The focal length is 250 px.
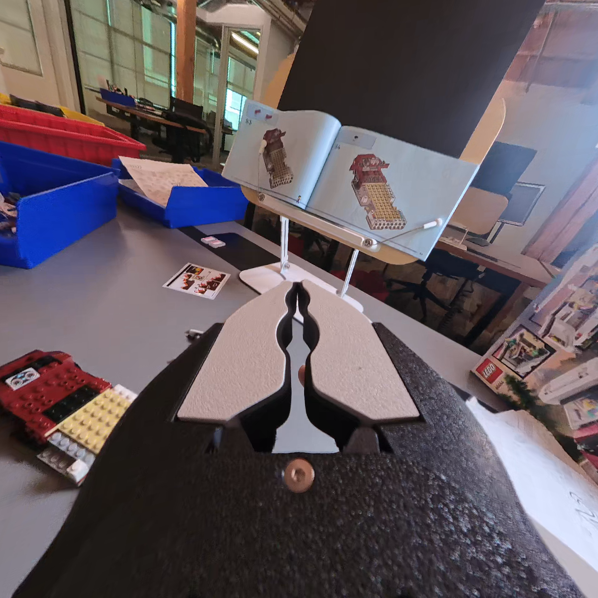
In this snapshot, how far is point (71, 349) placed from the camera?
0.885 ft

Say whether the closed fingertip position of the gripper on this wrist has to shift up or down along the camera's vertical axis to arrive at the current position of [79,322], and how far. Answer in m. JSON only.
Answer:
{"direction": "down", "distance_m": 0.037}

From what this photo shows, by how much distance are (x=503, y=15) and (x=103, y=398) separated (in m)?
0.578

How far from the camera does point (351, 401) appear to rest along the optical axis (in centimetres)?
6.7

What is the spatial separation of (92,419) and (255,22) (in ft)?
19.542

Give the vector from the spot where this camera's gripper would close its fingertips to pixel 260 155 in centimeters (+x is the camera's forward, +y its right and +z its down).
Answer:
(26.6, -6.3, -22.6)

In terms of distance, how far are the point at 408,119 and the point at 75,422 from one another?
0.478 metres

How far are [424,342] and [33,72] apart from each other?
8233mm

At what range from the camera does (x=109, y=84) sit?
2965 millimetres

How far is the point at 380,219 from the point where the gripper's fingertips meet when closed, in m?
0.252

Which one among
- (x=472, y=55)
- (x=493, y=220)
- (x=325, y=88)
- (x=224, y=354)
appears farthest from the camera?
(x=493, y=220)

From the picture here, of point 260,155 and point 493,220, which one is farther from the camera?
point 493,220

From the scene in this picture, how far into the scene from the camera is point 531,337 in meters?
0.357

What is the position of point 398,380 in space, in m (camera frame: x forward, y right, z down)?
(0.074, 0.029, 0.024)

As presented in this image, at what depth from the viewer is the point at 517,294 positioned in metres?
1.722

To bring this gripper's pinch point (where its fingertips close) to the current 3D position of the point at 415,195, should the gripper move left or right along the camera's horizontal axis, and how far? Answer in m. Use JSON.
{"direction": "right", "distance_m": 0.153}

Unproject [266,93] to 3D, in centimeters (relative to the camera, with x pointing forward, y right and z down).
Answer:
(41.2, -5.3, -33.7)

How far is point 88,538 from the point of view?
4.5cm

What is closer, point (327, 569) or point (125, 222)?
point (327, 569)

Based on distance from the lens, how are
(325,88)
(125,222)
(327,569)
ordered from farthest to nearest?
1. (125,222)
2. (325,88)
3. (327,569)

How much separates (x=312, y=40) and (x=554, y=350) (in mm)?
557

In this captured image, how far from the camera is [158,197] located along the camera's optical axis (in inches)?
24.45

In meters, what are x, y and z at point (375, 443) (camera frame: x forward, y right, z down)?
(0.058, 0.018, 0.033)

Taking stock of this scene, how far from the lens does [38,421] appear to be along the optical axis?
185mm

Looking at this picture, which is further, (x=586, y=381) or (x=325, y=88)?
(x=325, y=88)

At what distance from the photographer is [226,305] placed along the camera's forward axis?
16.08 inches

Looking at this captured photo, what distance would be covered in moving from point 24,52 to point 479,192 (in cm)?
799.5
